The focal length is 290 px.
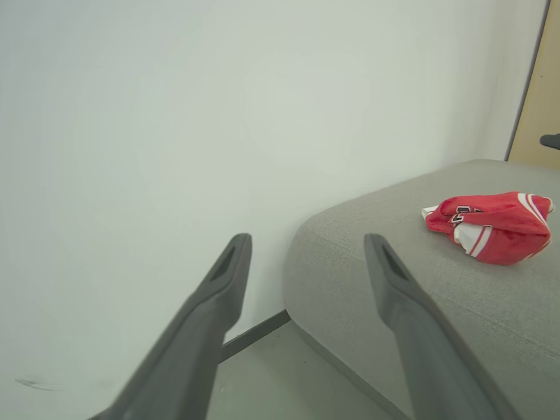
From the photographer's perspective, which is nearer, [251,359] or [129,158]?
[129,158]

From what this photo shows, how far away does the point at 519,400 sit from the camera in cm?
28.5

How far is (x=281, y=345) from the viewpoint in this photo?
0.68 m

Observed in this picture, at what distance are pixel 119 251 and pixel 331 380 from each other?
48.1 cm

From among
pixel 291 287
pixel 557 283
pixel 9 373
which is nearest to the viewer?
pixel 557 283

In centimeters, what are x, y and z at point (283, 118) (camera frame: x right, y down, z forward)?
(0.7, -16.9, 53.0)

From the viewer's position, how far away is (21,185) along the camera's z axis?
1.159 feet

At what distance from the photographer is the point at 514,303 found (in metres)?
0.32

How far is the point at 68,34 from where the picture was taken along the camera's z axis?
32.6 centimetres

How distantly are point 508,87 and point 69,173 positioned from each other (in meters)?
1.67

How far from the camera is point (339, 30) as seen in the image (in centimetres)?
52.6

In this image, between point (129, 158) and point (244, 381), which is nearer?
point (129, 158)

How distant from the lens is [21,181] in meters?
0.35

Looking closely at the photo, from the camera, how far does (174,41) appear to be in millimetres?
387

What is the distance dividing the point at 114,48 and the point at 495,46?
1278 mm

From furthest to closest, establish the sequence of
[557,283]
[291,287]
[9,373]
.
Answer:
[291,287], [9,373], [557,283]

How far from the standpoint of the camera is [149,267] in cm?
48.5

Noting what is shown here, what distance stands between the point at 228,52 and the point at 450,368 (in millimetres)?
474

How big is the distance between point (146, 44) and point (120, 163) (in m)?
0.16

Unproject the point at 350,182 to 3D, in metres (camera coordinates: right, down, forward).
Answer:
(0.183, -0.070, 0.717)

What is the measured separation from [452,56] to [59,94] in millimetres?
971

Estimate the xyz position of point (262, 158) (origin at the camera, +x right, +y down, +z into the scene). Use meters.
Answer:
(-0.030, -0.095, 0.536)

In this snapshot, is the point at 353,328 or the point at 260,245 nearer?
the point at 353,328
